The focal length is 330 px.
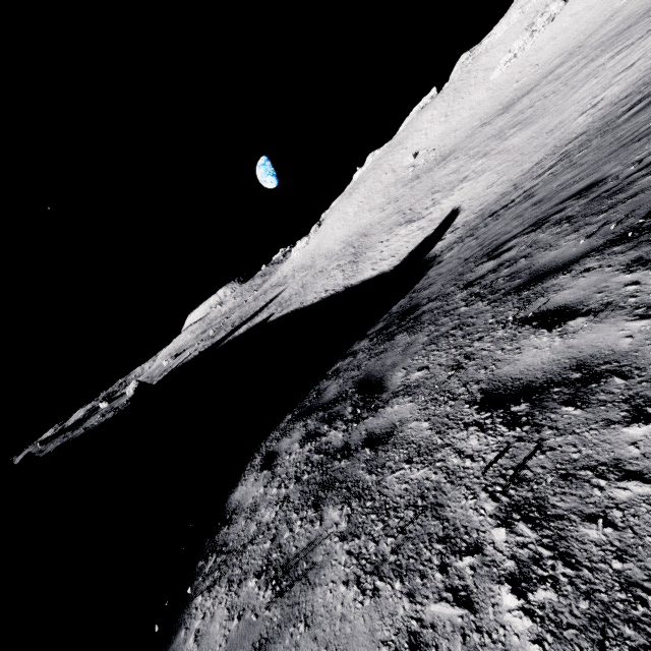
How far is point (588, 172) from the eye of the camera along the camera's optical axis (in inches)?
314

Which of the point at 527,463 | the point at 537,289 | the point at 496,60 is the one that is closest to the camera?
the point at 527,463

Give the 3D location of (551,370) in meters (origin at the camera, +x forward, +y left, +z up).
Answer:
(2.41, -1.68, -0.34)

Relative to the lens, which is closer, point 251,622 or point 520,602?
point 520,602

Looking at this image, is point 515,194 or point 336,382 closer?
point 336,382

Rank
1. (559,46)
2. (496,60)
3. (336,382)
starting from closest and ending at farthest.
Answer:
1. (336,382)
2. (559,46)
3. (496,60)

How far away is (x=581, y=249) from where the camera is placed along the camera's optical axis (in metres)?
3.79

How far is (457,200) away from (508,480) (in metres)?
35.5

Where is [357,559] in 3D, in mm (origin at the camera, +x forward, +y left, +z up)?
(2164, -213, -1559)

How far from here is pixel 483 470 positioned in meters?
2.09

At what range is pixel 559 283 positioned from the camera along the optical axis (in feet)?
11.1

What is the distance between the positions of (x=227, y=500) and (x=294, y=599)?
9.29 feet

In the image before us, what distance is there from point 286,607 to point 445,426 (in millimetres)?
1739

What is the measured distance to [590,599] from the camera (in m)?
1.25

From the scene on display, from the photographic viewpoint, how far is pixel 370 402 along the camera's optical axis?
4207 millimetres

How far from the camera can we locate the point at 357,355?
7664 mm

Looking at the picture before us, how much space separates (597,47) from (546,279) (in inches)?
1840

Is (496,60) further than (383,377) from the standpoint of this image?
Yes

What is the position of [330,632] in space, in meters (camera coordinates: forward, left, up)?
(1.85, -0.03, -1.74)

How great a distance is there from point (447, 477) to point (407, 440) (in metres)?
0.69

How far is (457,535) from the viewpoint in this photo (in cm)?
184

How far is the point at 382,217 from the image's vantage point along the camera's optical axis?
5291 centimetres

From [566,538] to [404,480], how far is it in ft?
3.89
